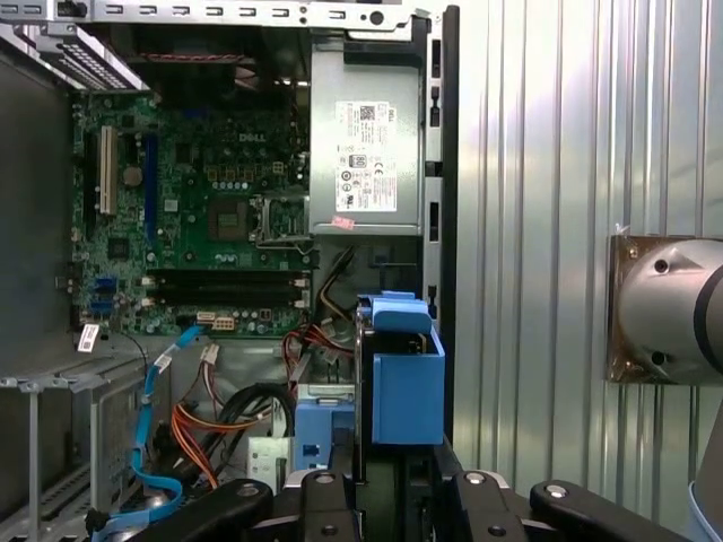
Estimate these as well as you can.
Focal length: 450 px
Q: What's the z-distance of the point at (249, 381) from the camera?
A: 46.4 cm
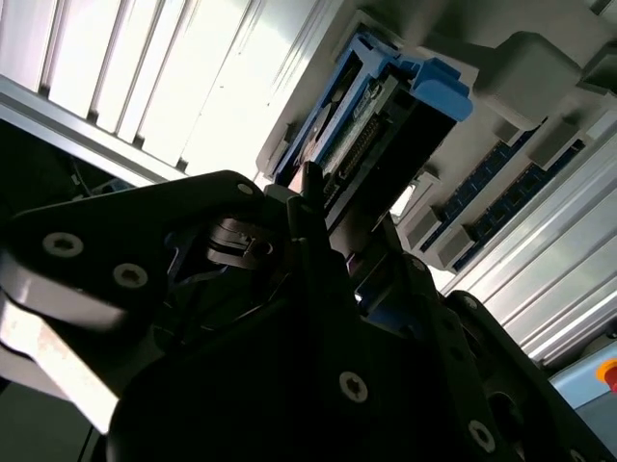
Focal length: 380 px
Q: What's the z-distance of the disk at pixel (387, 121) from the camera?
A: 13.0 cm
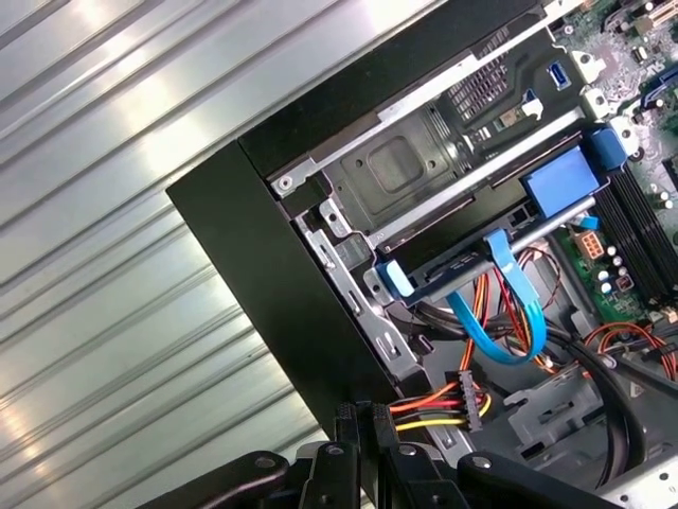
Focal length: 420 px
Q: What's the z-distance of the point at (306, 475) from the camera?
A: 10.5 cm
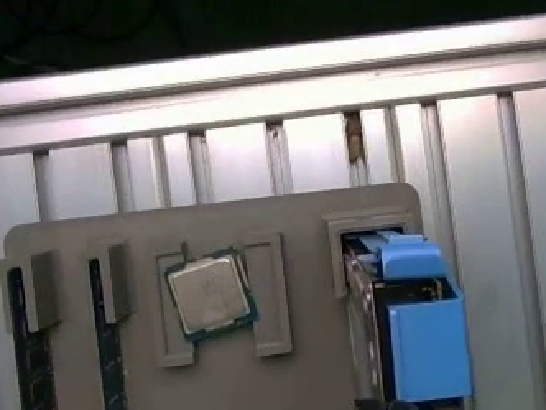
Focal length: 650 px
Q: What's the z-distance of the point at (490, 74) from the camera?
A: 32.4 cm
